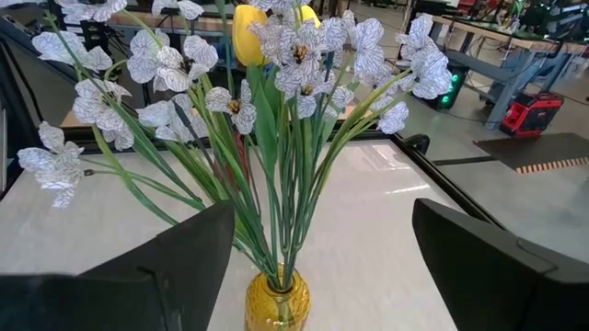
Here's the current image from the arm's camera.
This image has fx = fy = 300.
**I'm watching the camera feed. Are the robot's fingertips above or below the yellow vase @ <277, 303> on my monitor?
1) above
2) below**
1) above

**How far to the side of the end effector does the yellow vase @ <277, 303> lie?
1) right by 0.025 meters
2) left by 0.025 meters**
2) left by 0.025 meters

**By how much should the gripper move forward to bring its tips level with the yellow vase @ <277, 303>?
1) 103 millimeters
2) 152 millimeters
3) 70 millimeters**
1) 103 millimeters

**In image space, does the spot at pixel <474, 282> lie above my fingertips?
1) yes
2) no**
2) no

